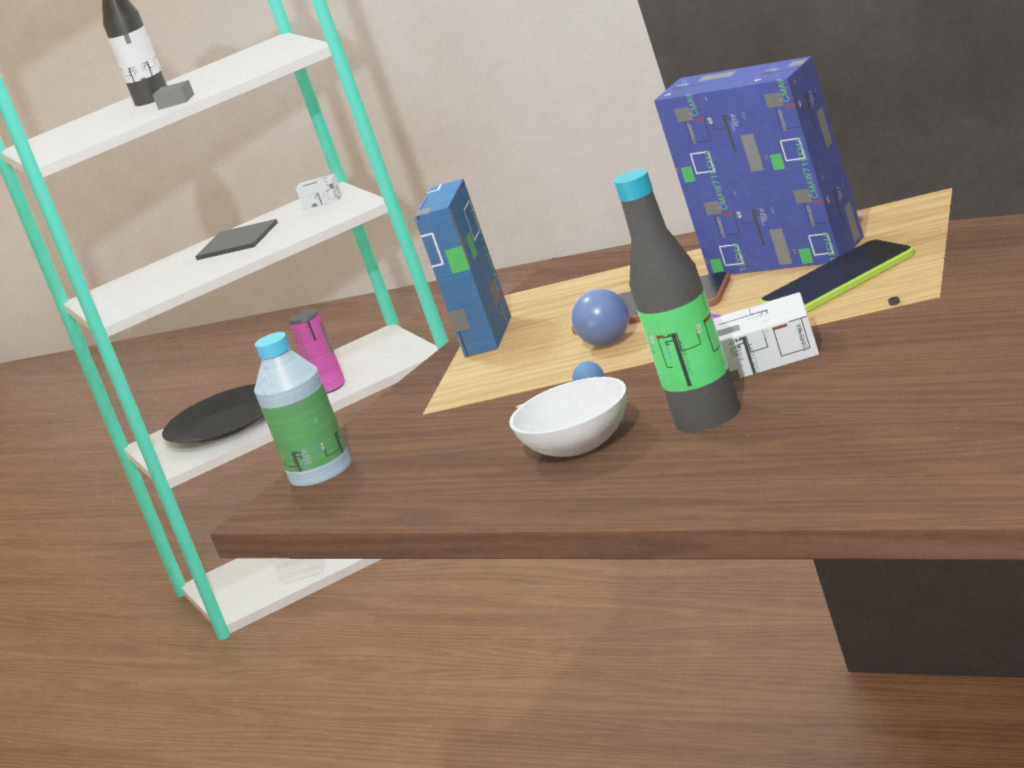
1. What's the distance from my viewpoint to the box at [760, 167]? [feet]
about 7.9 feet
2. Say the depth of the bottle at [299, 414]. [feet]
about 7.6 feet
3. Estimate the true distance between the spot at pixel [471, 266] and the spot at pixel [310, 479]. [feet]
about 1.0 feet
